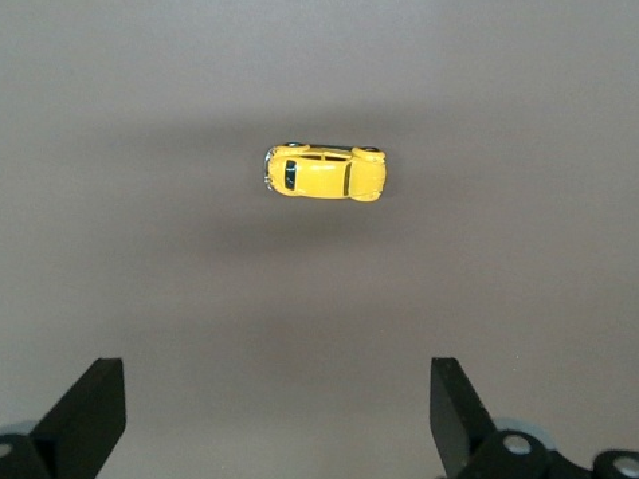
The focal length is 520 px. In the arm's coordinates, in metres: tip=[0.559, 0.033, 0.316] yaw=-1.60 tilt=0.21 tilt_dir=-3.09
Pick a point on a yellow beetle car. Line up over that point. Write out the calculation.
Yellow beetle car: at (326, 172)
Where the gripper would land: (293, 135)
Offset right in the picture ≈ 0.029 m
Offset up in the picture ≈ -0.024 m
Picture right, in the arm's axes = (cos(yaw), sin(yaw)) = (cos(-1.60), sin(-1.60)) = (-0.029, -1.000)
Picture up, in the arm's axes = (-sin(yaw), cos(yaw)) = (1.000, -0.029)
Move = offset right * picture right + offset up * picture up = 0.029 * (-0.029, -1.000) + (-0.024) * (1.000, -0.029) = (-0.025, -0.028) m
New position = tip + move = (0.559, 0.033) + (-0.025, -0.028) = (0.534, 0.005) m
Length of the move = sqrt((-0.025)^2 + (-0.028)^2) = 0.038 m
Already lined up (within 0.02 m)? 0.038 >= 0.02, so no
